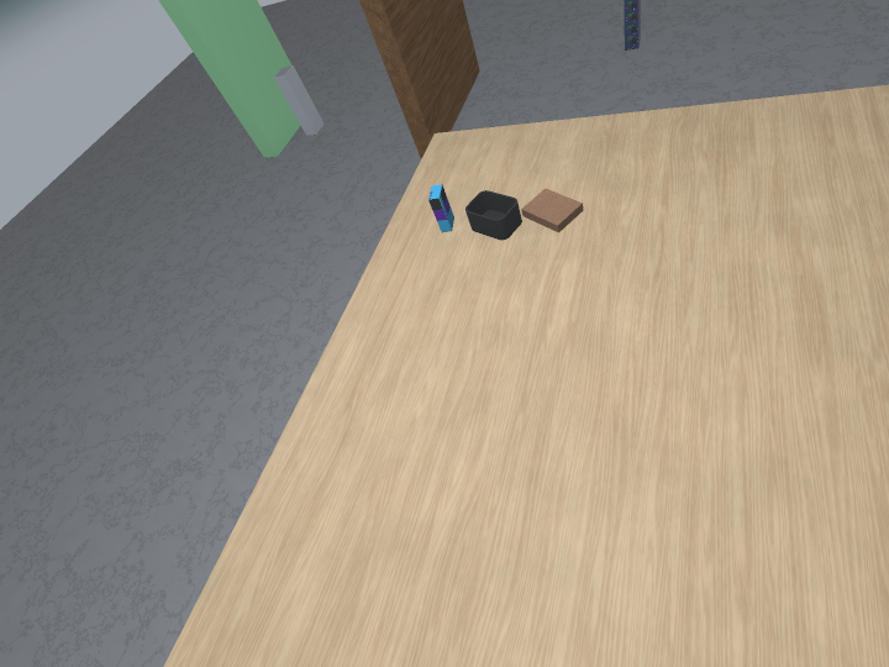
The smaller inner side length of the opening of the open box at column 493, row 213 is 4.9cm.
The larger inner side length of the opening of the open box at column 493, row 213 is 7.0cm.
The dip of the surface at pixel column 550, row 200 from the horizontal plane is 0 deg.
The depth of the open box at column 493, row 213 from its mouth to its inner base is 3.7cm.
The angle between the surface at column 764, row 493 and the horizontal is 0 deg.
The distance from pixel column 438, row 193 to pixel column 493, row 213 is 10.0cm.
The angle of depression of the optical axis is 49 deg.
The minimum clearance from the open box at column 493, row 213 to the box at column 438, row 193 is 3.3cm.
